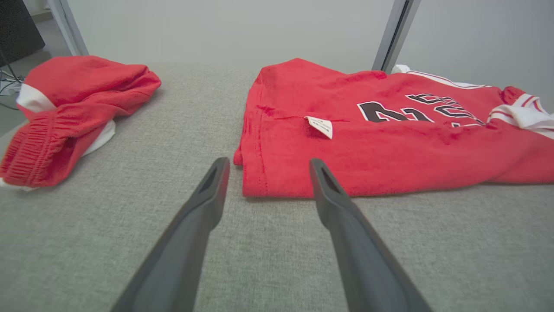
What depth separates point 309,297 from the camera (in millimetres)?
119

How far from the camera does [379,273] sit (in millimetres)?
54

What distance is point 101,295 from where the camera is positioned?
115 mm

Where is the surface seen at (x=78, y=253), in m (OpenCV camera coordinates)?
(-0.127, 0.066, 0.129)

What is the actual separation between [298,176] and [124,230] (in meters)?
0.127

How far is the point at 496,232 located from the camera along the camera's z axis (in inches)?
5.77

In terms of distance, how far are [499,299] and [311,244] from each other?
4.66 inches

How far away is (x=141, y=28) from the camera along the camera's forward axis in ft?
2.148

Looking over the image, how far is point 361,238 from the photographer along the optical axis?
0.063 m

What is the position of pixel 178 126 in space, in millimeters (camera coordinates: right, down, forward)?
(-104, -26, 225)

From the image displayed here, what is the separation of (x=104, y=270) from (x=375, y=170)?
0.198m

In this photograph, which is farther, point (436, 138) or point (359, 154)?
point (436, 138)

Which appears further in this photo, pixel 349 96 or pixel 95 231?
pixel 349 96

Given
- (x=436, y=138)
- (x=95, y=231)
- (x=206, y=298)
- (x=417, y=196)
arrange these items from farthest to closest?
(x=436, y=138) → (x=417, y=196) → (x=95, y=231) → (x=206, y=298)

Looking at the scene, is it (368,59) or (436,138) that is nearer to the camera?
(436,138)

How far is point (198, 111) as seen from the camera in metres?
0.248

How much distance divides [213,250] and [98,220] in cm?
8.7

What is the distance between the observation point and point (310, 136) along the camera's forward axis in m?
0.195

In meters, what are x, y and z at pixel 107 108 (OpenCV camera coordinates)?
(-0.165, -0.041, 0.202)

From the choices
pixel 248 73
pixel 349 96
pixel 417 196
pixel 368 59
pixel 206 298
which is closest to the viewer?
pixel 206 298

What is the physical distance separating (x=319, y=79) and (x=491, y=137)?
0.192 metres

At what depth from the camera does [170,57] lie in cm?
71.2

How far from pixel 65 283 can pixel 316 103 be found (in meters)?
0.248
